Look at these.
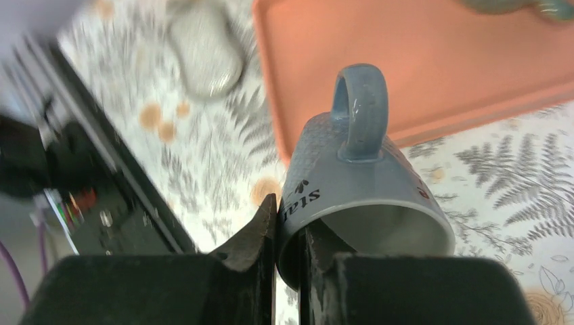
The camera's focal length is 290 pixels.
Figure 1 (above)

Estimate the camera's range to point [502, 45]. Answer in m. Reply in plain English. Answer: It's about 0.294 metres away.
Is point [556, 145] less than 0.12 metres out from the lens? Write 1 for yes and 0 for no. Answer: 0
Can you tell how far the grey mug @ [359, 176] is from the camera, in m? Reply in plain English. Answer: The depth is 0.104 metres.
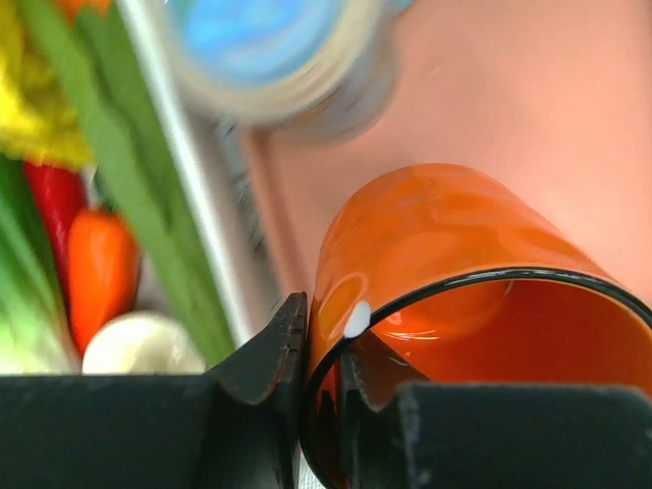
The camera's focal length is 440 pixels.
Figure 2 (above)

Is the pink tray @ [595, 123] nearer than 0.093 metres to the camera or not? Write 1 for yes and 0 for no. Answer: 0
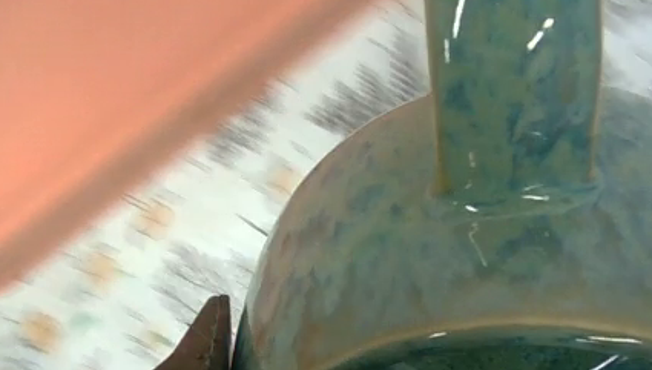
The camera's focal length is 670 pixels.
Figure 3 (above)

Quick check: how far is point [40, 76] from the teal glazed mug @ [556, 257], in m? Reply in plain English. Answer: Looks like 0.266 metres.
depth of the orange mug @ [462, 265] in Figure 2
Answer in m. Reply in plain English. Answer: It's roughly 0.094 metres from the lens.
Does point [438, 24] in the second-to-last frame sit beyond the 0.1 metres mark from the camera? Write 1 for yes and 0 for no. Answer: 1
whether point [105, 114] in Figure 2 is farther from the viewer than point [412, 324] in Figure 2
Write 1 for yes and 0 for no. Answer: 1
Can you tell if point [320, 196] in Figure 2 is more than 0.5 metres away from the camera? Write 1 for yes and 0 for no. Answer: 0
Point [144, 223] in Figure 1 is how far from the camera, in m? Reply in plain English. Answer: Estimated at 0.400 metres.
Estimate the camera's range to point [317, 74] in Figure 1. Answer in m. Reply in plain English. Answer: Around 0.344 metres.
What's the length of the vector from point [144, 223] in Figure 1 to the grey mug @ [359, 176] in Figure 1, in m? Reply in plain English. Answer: I'd say 0.379 metres.
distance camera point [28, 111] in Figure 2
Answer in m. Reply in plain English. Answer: I'd say 0.232 metres.
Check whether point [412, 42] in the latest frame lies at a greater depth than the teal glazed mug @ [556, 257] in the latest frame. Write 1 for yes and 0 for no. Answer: 1
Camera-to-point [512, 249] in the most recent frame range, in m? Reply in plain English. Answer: Roughly 0.085 metres.
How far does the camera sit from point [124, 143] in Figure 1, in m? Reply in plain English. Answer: 0.431 metres from the camera.
